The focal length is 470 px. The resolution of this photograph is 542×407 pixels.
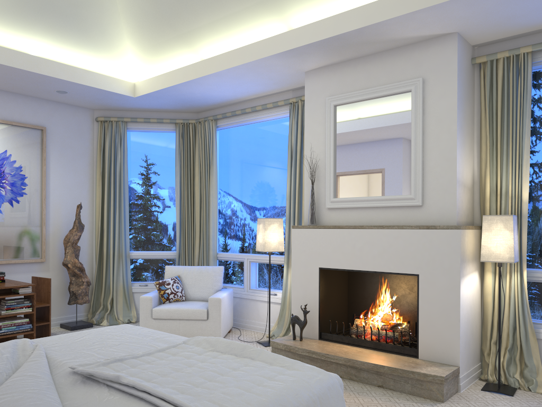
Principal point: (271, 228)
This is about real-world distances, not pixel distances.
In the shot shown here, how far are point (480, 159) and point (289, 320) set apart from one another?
227 cm

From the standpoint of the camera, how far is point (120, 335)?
8.39ft

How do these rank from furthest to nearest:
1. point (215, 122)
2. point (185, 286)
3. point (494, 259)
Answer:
point (215, 122)
point (185, 286)
point (494, 259)

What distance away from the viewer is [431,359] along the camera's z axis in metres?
3.32

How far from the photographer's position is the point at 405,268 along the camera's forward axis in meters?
3.45

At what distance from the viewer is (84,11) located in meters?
4.18

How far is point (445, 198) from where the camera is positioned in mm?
3364

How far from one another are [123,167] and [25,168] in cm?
102

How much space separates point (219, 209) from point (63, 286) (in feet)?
6.44

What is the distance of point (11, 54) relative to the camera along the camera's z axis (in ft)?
13.4

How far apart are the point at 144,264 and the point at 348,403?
11.2ft

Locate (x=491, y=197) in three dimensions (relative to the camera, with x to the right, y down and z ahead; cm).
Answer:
(164, -23, 348)

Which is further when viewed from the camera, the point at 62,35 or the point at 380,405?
the point at 62,35

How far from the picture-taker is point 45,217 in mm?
5091

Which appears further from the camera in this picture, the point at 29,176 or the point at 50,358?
the point at 29,176

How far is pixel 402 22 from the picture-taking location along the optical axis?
3165 mm

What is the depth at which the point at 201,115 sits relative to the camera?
565 centimetres

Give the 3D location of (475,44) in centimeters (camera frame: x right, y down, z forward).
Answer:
(155, -139, 354)

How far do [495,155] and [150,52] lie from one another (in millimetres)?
3333

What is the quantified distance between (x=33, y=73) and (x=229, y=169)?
86.0 inches

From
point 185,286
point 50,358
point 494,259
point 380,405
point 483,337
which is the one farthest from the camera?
point 185,286

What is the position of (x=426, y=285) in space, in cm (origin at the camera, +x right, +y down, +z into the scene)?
(111, 41, 335)

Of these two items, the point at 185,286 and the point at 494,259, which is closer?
the point at 494,259
